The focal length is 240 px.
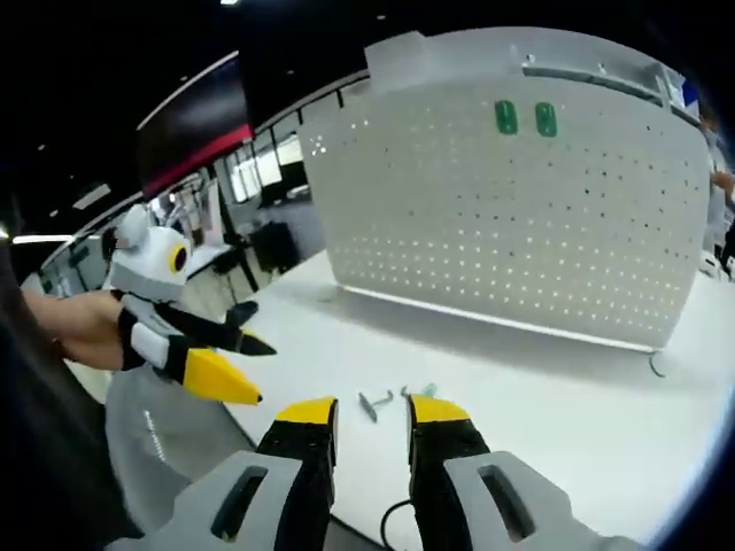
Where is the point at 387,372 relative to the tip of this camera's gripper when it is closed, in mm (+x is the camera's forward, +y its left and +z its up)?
(204, -11, -71)

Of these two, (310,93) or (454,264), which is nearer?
(454,264)

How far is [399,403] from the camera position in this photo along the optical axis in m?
0.282

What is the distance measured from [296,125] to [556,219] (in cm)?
501.2

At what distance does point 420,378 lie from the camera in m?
0.310

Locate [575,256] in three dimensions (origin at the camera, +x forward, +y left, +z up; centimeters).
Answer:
(24.0, -27.4, 3.7)

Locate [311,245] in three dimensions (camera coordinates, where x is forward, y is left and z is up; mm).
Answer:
(2527, 641, 418)

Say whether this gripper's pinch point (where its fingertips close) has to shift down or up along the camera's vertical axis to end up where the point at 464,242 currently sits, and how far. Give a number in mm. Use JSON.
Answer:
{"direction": "up", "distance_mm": 116}

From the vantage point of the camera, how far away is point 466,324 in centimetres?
38.3

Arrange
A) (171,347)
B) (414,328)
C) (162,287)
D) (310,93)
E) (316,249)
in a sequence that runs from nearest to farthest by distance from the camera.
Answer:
(171,347) → (162,287) → (414,328) → (316,249) → (310,93)

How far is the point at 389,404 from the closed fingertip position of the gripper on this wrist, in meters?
0.184

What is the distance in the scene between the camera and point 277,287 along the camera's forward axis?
0.638 meters

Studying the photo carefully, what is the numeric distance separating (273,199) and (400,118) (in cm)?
278.1

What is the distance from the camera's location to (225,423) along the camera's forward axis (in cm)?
28.2

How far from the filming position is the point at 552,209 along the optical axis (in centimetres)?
23.4

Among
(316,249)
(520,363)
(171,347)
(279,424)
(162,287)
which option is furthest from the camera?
(316,249)

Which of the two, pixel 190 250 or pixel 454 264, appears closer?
pixel 190 250

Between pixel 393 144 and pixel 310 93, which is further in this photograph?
pixel 310 93

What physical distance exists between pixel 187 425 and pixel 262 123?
560.6 cm

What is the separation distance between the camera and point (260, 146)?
174.23 inches

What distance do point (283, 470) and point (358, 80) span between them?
416.6 centimetres

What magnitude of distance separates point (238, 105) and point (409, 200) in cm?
61.1

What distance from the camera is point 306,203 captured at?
2.299m

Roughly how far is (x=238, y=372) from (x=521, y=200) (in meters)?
0.341

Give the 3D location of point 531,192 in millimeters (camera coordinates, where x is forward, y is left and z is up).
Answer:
(242, -200, 116)

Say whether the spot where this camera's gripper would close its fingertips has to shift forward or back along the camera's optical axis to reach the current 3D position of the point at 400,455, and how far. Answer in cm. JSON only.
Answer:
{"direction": "forward", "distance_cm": 9.1}

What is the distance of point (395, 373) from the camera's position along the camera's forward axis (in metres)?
0.327
